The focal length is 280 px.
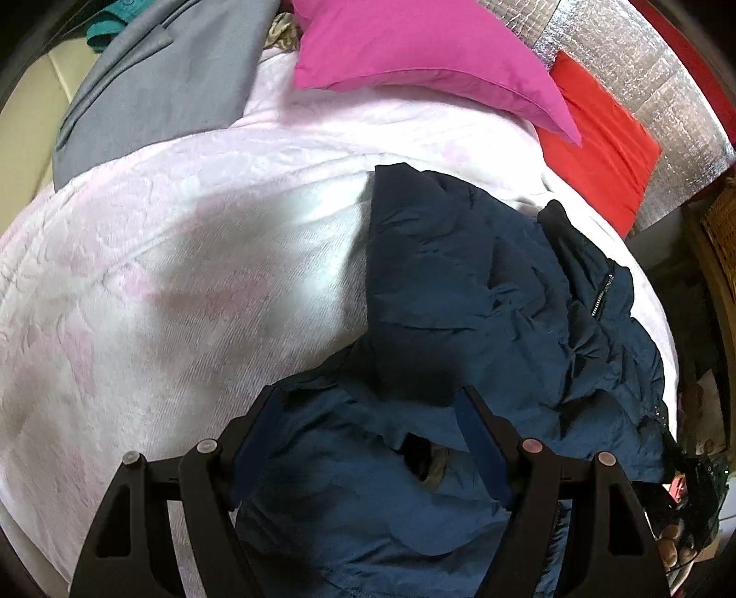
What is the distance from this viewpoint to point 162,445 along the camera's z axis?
11.8cm

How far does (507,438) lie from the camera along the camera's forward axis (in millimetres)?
73

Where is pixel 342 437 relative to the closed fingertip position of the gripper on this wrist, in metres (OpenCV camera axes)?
(-0.013, 0.029, 0.007)

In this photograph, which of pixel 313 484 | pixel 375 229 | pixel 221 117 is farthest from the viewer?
pixel 221 117

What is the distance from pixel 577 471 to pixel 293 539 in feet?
0.443

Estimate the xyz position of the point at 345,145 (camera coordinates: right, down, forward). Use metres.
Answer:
(-0.025, -0.188, 0.271)

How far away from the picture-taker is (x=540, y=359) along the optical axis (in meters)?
0.157

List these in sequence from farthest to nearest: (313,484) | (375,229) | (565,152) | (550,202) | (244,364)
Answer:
1. (565,152)
2. (550,202)
3. (375,229)
4. (244,364)
5. (313,484)

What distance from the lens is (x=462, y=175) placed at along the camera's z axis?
0.305 metres

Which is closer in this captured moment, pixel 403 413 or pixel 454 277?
pixel 403 413

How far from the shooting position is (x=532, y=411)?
0.465ft

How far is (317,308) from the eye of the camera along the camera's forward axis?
0.587 ft

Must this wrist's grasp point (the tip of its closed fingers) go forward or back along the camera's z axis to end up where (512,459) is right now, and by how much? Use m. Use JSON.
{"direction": "back", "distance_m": 0.066}

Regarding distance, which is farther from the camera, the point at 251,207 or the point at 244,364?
the point at 251,207

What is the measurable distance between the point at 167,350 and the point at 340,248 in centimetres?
13.8

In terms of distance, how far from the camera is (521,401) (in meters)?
0.144

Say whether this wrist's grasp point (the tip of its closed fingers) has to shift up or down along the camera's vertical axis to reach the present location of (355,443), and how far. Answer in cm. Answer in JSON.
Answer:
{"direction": "down", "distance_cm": 3.3}

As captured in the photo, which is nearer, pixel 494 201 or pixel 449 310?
pixel 449 310

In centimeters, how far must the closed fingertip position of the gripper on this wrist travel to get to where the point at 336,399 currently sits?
2.3

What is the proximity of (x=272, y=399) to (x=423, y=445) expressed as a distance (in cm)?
9.0

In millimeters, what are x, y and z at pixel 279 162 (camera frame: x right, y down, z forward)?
(-83, -143, 228)

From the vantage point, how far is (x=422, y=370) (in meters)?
0.139

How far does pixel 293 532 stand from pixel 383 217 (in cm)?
20.1

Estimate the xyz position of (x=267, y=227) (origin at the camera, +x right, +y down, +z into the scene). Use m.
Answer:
(-0.073, -0.064, 0.190)

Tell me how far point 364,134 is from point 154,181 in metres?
0.234

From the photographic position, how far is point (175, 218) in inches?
6.87

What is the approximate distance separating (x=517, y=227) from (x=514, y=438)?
0.777 feet
